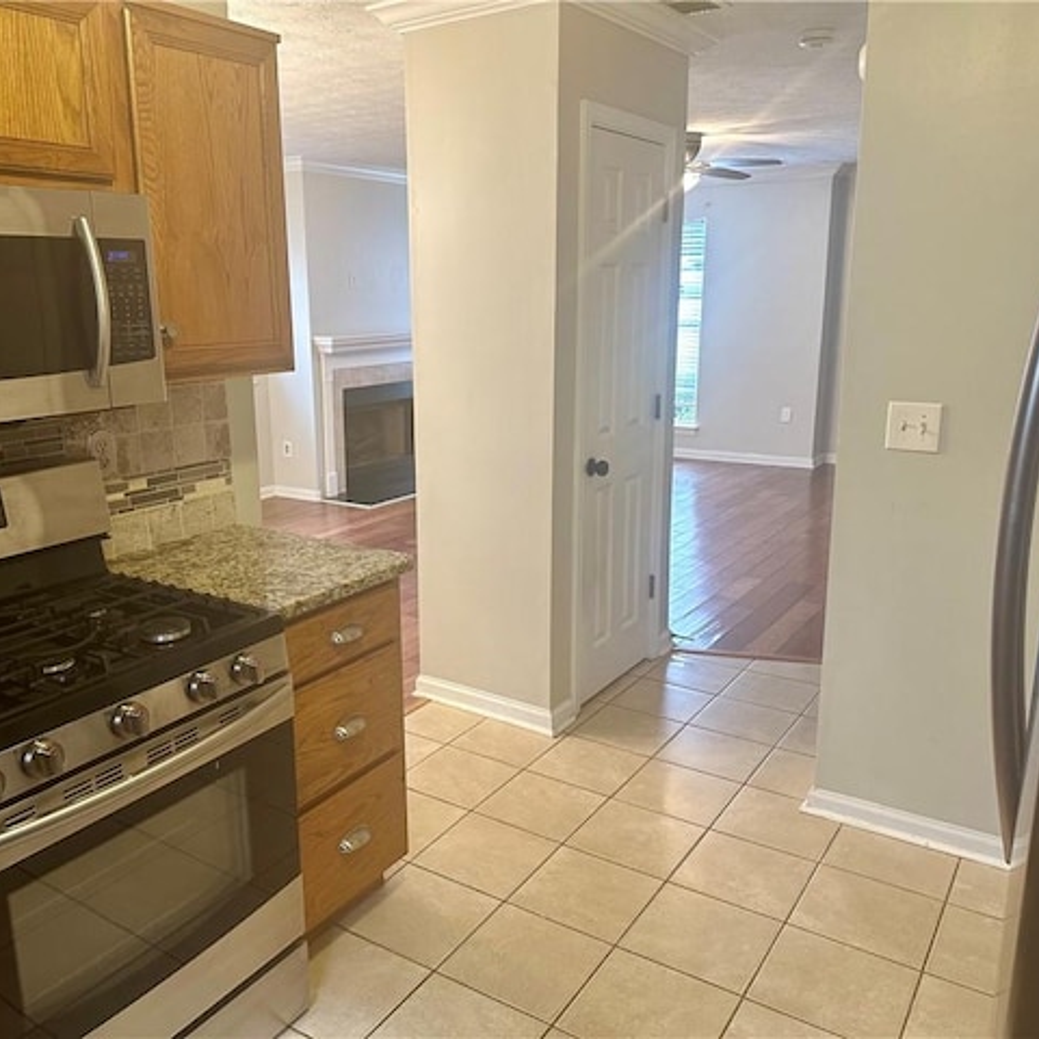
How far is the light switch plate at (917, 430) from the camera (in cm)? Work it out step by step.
Endpoints: (885, 427), (941, 427)
Real size ~ 14.2 cm
Size in the image = 941 - 885 = 56 px
Focal length ~ 950 px
Distance = focal length * real size / size in the image = 950 * 14.2 / 56 = 240.9 cm
